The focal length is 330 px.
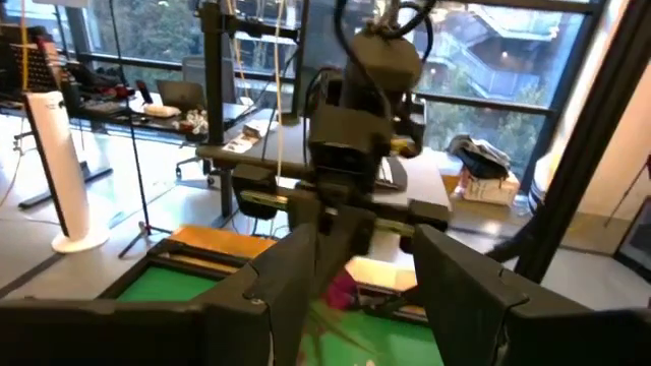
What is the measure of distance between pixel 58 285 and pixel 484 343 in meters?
2.28

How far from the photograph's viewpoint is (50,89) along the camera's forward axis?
1.74m

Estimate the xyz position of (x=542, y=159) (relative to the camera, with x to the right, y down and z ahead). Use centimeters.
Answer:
(199.8, -25.4, 304.7)

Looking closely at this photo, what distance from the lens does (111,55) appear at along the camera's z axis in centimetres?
316.0

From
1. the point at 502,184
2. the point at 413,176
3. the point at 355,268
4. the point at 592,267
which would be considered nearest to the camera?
the point at 355,268

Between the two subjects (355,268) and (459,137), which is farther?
(459,137)

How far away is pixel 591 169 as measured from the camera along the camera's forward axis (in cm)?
48.1

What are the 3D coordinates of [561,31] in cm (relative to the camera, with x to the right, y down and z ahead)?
(205.5, -136.7, 286.5)

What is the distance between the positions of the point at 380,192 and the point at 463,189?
8.222 feet

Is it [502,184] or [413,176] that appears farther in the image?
[502,184]

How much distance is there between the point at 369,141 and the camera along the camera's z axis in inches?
9.86

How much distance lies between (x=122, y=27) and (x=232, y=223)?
2.23m

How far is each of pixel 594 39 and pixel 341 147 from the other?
357.7 centimetres

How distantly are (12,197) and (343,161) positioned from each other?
10.382 ft

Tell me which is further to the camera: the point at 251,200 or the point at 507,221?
the point at 507,221

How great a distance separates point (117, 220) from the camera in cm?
233.7

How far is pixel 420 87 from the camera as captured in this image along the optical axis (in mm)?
3223

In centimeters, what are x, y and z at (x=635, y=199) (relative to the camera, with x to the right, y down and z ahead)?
(262.1, 11.5, 278.4)

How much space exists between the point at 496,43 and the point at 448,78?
1.652 feet

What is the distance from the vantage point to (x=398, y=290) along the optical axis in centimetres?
68.4

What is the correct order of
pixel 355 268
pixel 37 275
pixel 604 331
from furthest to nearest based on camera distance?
pixel 37 275 → pixel 355 268 → pixel 604 331

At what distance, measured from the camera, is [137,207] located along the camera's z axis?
2.50 meters

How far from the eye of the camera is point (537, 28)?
2887mm
